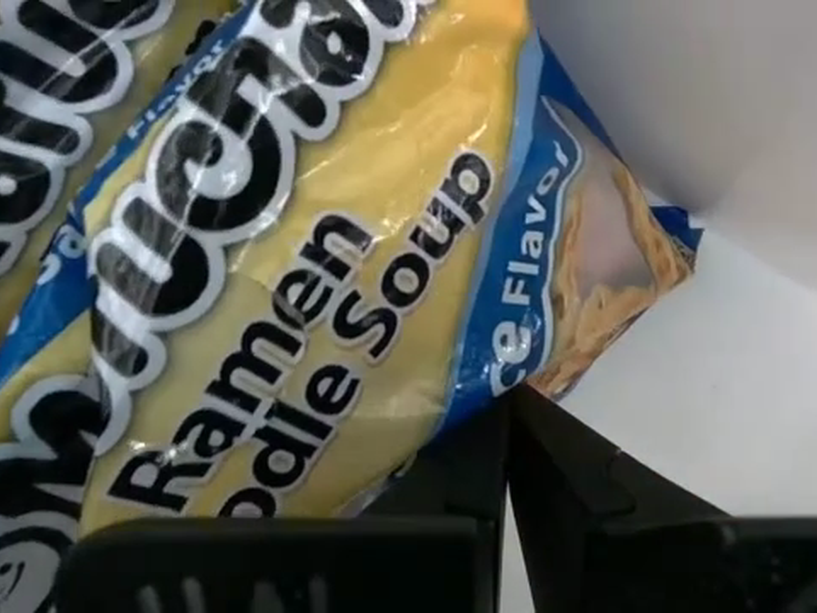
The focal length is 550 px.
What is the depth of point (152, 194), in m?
0.066
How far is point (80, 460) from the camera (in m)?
0.069
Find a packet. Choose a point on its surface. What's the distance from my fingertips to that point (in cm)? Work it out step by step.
Where the fingertips would meet: pixel (500, 408), depth ~ 11.0 cm
Packet: pixel (348, 213), depth ~ 7.1 cm
Ahead = object depth - fingertip depth = 7.1 - 11.0 = -3.9 cm
Right of the fingertips ~ -2.3 cm
Down from the fingertips ~ -3.2 cm
Total distance = sqrt(ahead**2 + right**2 + down**2) = sqrt((-3.9)**2 + (-2.3)**2 + (-3.2)**2) = 5.5 cm
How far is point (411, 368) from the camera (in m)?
0.077
